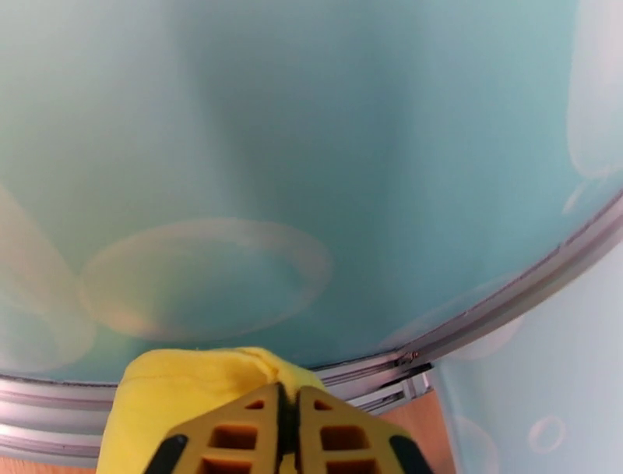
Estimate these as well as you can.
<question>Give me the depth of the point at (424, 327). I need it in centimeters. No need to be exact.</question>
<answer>Looks like 30 centimeters.</answer>
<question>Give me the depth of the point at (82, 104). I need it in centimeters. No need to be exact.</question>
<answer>Looks like 5 centimeters.</answer>
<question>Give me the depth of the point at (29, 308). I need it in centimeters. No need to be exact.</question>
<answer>Looks like 10 centimeters.</answer>
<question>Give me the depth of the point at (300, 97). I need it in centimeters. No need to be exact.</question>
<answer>Looks like 6 centimeters.</answer>
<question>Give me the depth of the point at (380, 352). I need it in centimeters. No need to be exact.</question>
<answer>Looks like 34 centimeters.</answer>
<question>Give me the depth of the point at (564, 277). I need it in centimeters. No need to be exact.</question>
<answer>Looks like 22 centimeters.</answer>
